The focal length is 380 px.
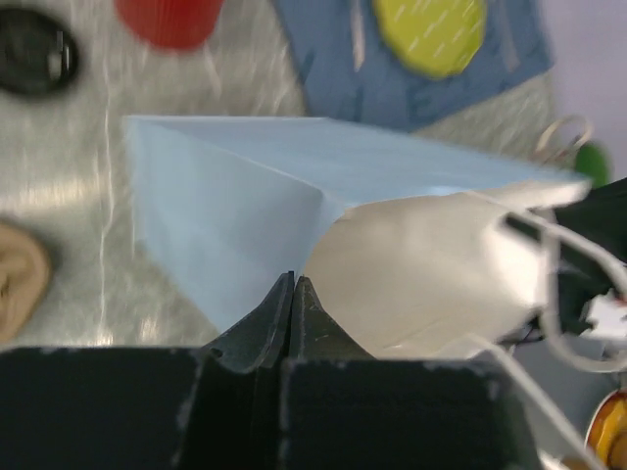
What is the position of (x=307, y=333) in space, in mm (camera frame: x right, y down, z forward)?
(-1, 22, 87)

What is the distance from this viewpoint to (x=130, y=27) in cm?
38.8

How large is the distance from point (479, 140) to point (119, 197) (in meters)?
0.533

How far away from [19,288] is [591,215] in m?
0.434

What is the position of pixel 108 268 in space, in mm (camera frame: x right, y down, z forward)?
(-212, 33, 396)

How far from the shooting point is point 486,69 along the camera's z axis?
0.613 m

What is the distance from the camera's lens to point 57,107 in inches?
14.70

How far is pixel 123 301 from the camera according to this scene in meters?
0.404

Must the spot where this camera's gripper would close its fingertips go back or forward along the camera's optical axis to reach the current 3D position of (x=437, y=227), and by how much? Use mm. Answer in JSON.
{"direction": "forward", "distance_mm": 137}

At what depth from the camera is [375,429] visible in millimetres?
30

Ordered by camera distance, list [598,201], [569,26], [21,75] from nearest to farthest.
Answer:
[598,201] → [21,75] → [569,26]

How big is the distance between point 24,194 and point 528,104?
74.7 centimetres

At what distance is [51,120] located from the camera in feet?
1.219

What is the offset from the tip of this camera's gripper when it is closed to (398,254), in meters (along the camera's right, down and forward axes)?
(0.070, -0.005, 0.138)

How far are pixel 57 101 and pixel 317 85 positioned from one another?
0.936ft

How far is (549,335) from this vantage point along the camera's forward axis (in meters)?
0.525

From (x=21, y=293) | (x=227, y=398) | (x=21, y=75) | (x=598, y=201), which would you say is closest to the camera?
(x=227, y=398)

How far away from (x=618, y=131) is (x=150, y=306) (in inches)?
31.14

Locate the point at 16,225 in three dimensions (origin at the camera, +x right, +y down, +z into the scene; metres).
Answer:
(-0.283, -0.011, 0.362)

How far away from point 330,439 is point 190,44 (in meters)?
0.459

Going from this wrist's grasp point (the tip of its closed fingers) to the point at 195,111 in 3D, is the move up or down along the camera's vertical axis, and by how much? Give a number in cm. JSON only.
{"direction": "up", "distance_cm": 16.0}

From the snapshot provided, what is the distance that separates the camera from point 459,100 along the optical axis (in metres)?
0.590

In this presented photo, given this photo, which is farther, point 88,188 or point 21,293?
point 88,188

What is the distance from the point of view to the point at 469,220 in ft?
0.916

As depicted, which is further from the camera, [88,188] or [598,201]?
[88,188]

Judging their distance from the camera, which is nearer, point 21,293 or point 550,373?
point 21,293

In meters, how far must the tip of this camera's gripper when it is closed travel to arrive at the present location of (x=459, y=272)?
0.168
